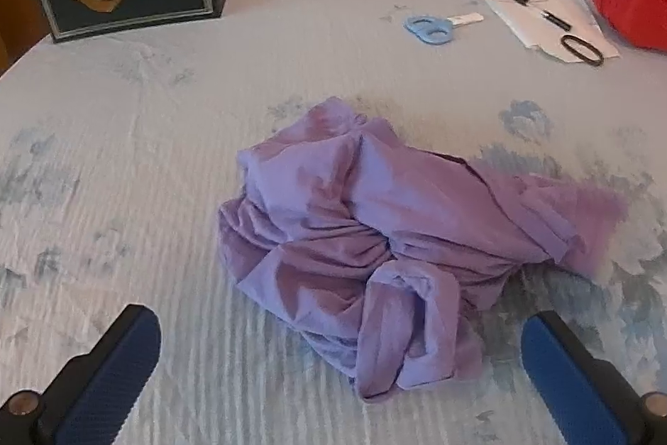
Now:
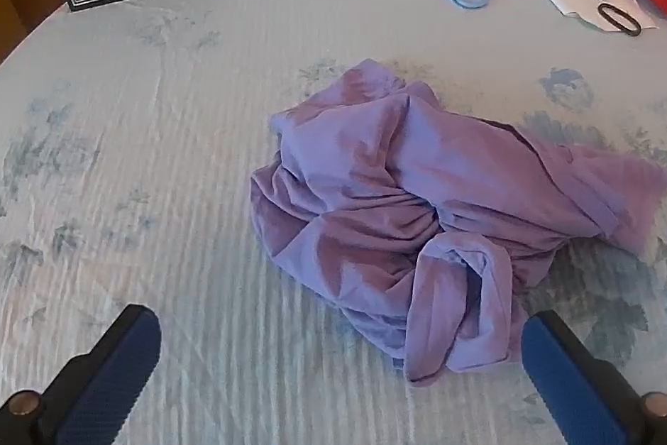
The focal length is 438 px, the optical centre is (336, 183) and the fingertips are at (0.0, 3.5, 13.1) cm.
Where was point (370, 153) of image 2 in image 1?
[326, 187]
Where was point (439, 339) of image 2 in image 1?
[388, 359]
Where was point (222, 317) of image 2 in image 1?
[191, 339]
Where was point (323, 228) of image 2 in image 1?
[281, 256]
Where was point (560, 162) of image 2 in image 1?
[511, 193]
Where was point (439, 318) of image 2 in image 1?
[388, 340]
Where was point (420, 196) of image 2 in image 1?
[373, 227]
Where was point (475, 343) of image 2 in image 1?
[421, 362]
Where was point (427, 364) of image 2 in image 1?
[378, 382]
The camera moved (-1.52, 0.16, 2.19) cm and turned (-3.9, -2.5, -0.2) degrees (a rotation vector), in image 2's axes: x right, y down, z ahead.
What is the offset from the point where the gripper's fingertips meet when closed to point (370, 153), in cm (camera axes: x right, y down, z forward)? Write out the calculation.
Match in image 1: (326, 187)
Lens distortion: small
Without the rotation = (326, 187) rotated by (3.9, 2.5, 0.2) degrees = (345, 157)
Parallax in x = 345 - 370 = -25 px
Pixels from centre = 345 - 336 = 9 px
Depth = (focal length × move right - pixels from centre × move ahead) / parallax = (438 × (-1.52) - 9 × 2.19) / (-25) = (-665.76 - 19.71) / (-25) = -685.47 / (-25) = 27.4 cm
Right of the camera = (x - centre x) × depth / focal length = (370 - 336) × 27.4 / 438 = 2.1 cm
Down from the camera = (y - centre y) × depth / focal length = (153 - 183) × 27.4 / 438 = -1.9 cm
From the fingertips = (right, down, depth) - fingertips = (2.1, -1.9, 27.4) - (0.0, 3.5, 13.1) = (2.1, -5.4, 14.3) cm
Would closing now pinch that exact spot? no
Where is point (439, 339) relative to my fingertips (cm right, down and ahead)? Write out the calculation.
Match in image 1: (388, 359)
Lens distortion: too large to triangulate
Estimated depth ≈ 22.7 cm
Right of the camera ≈ 5.7 cm
Down from the camera ≈ 8.6 cm
From the fingertips = (right, down, depth) - fingertips = (5.7, 8.6, 22.7) - (0.0, 3.5, 13.1) = (5.7, 5.1, 9.6) cm
Would closing now pinch that exact spot? no
